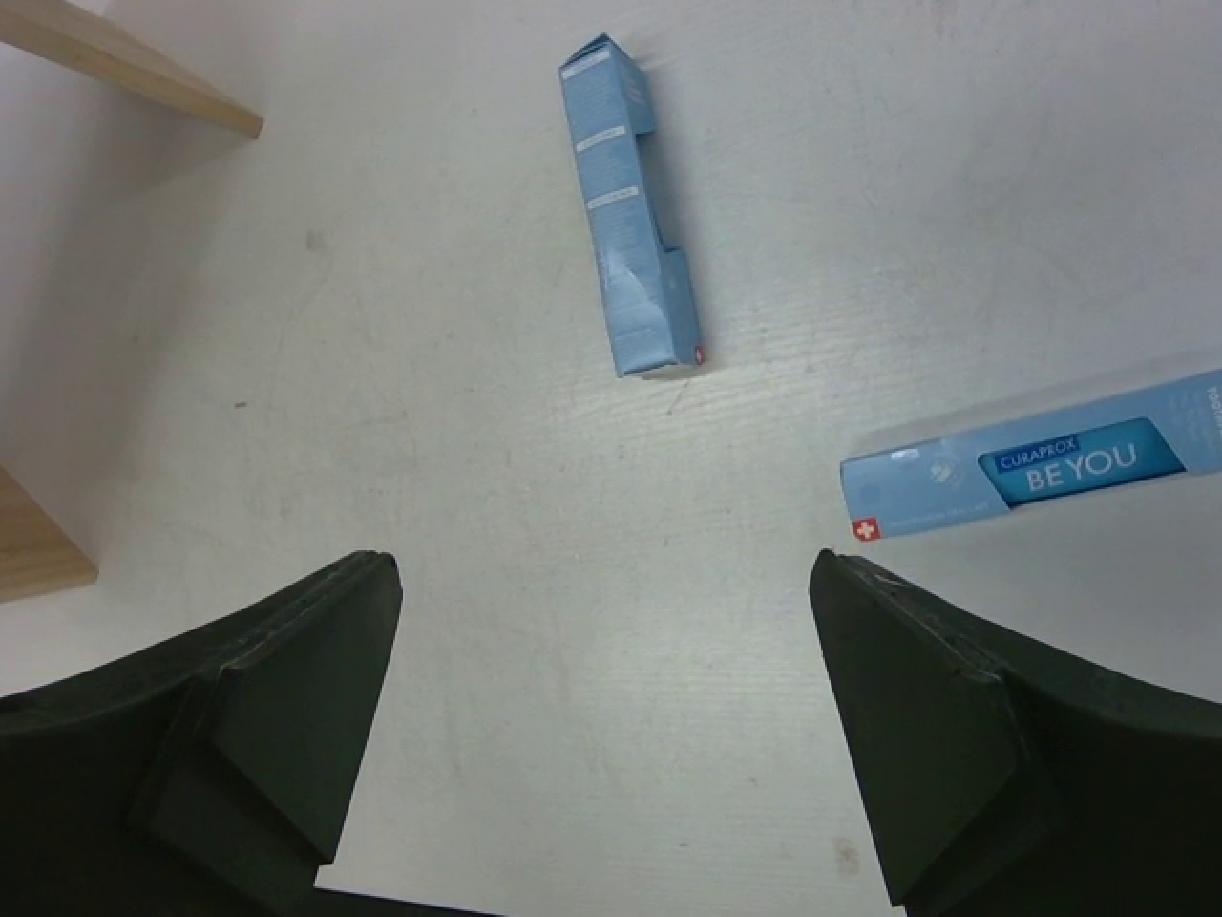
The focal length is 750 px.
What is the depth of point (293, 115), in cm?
49.5
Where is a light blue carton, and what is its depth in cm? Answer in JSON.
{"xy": [642, 276], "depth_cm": 35.7}
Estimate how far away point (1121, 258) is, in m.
0.309
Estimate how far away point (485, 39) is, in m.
0.430
